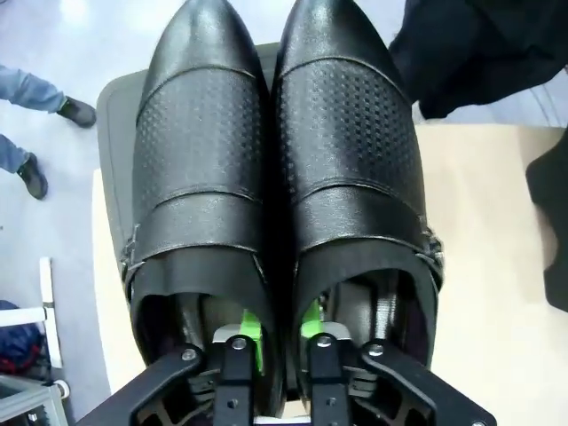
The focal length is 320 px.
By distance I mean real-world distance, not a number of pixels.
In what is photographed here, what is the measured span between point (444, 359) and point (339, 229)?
26.1 centimetres

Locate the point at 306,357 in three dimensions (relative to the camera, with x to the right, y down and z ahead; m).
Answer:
(0.008, 0.046, 0.100)

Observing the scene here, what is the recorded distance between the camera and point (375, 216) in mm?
113

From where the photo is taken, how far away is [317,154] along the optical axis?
0.130 meters

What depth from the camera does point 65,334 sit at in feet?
3.687

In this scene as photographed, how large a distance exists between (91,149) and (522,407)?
1604 millimetres

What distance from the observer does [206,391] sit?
3.83 inches

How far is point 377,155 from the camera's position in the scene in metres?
0.130

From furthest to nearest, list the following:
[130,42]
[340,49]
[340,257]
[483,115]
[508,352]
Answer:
1. [130,42]
2. [483,115]
3. [508,352]
4. [340,49]
5. [340,257]

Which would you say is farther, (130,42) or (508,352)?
(130,42)

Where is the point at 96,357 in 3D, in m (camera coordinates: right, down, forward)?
(-0.793, 0.590, 1.114)

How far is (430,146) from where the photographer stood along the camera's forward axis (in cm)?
31.4

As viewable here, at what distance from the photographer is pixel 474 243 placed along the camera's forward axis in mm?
295

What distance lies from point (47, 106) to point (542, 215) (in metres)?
1.573

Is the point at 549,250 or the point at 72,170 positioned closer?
the point at 549,250

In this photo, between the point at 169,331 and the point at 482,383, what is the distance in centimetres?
32.7

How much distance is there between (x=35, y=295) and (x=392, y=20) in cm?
212.8

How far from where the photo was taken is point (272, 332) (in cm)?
11.2

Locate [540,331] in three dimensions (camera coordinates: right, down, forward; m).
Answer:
(0.302, 0.133, 0.273)

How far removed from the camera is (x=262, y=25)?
1204 millimetres

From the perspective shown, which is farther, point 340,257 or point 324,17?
point 324,17

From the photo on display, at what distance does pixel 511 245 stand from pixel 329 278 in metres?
0.302

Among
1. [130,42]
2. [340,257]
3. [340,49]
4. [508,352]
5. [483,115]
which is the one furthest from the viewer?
[130,42]
